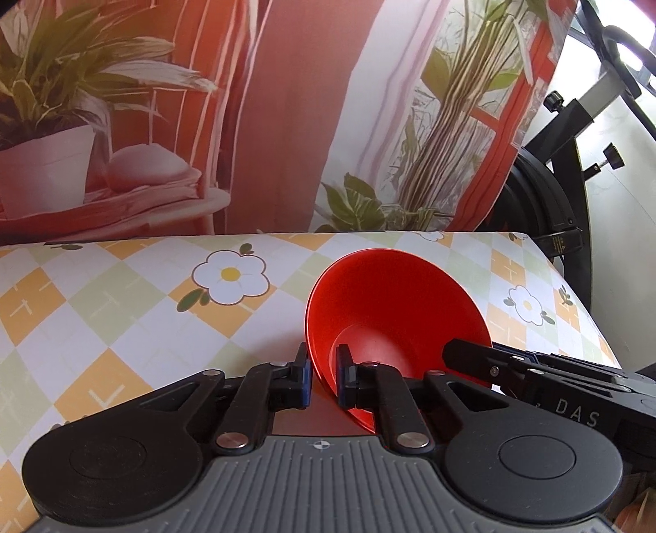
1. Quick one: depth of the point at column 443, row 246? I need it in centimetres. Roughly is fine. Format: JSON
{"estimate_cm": 32}
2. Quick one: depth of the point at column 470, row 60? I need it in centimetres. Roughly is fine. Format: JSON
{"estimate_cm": 29}
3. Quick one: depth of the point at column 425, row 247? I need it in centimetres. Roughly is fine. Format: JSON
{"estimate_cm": 31}
